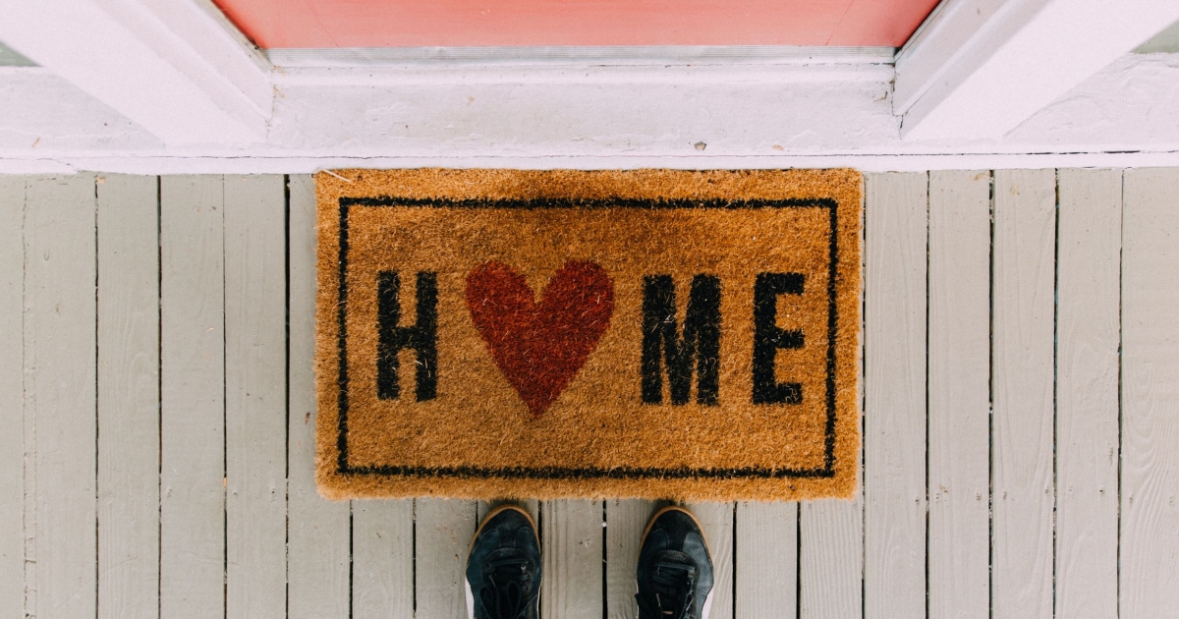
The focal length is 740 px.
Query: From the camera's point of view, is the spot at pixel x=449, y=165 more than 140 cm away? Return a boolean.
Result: False
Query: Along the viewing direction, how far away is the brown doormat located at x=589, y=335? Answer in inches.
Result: Approximately 40.5 in.
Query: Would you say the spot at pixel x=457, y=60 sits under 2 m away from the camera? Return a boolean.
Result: True
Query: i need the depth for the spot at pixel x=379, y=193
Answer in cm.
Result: Approximately 101.1 cm.
